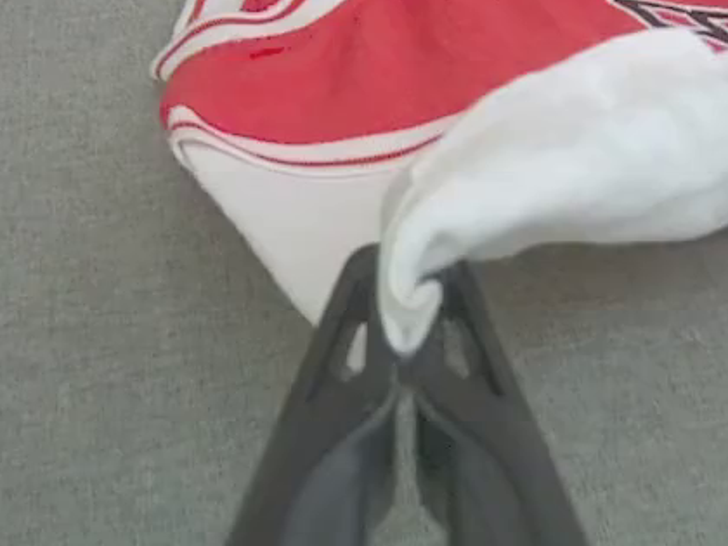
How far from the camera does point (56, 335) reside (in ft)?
0.715

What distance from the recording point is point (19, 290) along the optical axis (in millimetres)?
224

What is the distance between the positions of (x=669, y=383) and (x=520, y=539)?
15.5cm

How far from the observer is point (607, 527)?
0.195 metres

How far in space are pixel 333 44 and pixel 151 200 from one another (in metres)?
0.074

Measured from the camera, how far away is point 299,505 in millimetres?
71

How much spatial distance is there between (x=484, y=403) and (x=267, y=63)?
19.2cm

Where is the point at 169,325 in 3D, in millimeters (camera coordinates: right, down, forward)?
(-50, 13, 219)

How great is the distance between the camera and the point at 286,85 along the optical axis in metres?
0.248

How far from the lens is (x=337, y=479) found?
74 millimetres

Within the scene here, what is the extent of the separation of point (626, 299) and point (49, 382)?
147 millimetres

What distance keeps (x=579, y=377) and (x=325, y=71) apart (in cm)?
11.5

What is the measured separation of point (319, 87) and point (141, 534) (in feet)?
0.427

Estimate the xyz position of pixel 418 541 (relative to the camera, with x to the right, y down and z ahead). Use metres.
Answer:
(0.012, 0.058, 0.186)

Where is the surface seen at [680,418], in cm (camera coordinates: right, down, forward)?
(7.6, 3.5, 20.6)

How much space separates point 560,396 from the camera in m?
0.209

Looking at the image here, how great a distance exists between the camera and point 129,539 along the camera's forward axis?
196 mm

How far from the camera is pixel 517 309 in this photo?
0.218m
